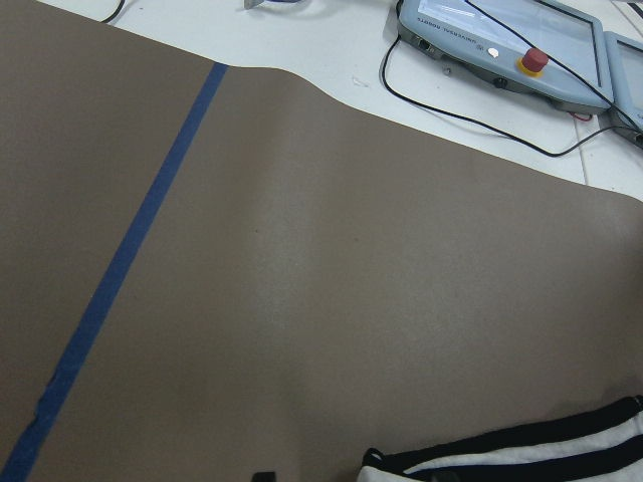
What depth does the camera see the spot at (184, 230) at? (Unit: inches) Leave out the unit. 10.4
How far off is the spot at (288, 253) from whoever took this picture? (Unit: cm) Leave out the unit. 27.4
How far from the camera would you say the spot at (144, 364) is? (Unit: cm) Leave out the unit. 22.2
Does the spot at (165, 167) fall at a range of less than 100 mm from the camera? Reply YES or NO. NO
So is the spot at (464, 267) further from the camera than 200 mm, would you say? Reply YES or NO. YES
